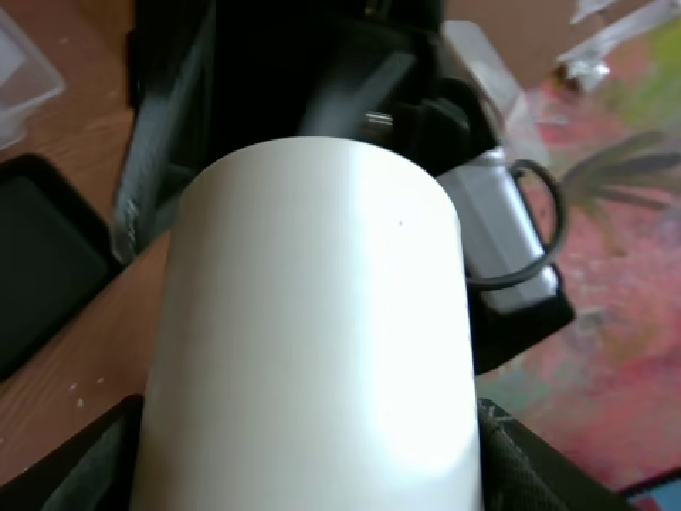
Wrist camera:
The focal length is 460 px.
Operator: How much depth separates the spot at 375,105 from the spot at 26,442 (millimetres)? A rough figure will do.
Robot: 300 millimeters.
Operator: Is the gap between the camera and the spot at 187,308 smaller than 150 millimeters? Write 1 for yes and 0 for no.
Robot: 1
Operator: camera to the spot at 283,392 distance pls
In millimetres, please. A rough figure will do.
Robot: 65 millimeters.
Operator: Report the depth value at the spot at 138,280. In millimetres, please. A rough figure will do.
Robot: 655 millimeters.
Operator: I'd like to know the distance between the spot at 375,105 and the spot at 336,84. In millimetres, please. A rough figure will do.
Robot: 14 millimeters.
